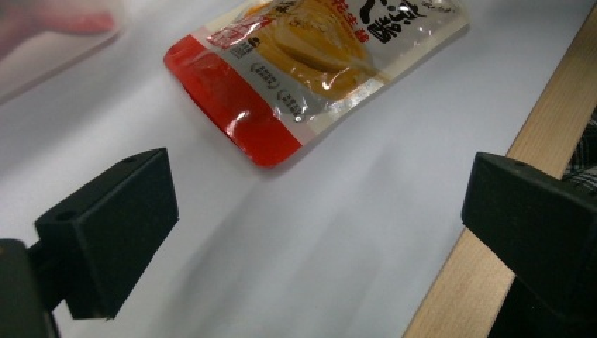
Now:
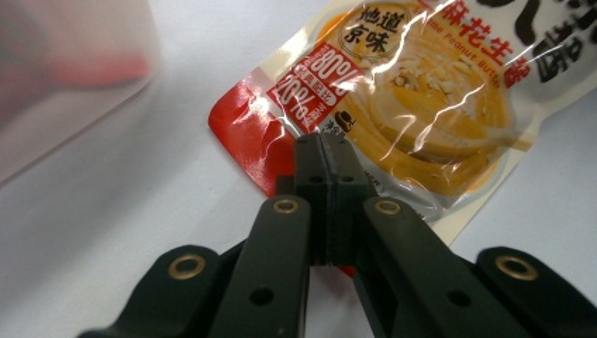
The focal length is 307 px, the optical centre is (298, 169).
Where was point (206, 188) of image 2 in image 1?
[152, 103]
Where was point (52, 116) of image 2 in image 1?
[43, 49]
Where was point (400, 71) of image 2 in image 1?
[294, 18]
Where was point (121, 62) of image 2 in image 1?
[93, 15]
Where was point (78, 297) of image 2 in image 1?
[56, 168]
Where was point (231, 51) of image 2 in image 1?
[181, 16]
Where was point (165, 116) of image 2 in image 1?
[127, 58]
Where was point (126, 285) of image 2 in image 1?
[90, 161]
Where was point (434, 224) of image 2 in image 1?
[311, 122]
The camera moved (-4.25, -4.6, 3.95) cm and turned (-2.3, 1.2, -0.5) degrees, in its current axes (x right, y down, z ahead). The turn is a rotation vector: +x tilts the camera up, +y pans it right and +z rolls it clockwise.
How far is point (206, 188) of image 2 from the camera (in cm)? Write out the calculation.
Match in image 1: (152, 103)
Lens distortion: small
Without the rotation = (152, 103) rotated by (2.3, -1.2, 0.5) degrees = (143, 88)
Shift in y = 88 - 188 = -100 px
Pixels from centre = 88 - 169 = -81 px
Depth = (focal length · move down - pixels from centre · move ahead) / shift = (307 · (-4.6) - (-81) · 3.95) / (-100) = (-1412.2 - (-319.95)) / (-100) = -1092.25 / (-100) = 10.9 cm
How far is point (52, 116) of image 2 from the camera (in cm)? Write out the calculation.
Match in image 1: (43, 49)
Lens distortion: small
Without the rotation = (43, 49) rotated by (2.3, -1.2, 0.5) degrees = (29, 30)
Shift in y = 30 - 116 = -86 px
Pixels from centre = 30 - 169 = -139 px
Depth = (focal length · move down - pixels from centre · move ahead) / shift = (307 · (-4.6) - (-139) · 3.95) / (-86) = (-1412.2 - (-549.05)) / (-86) = -863.15 / (-86) = 10.0 cm
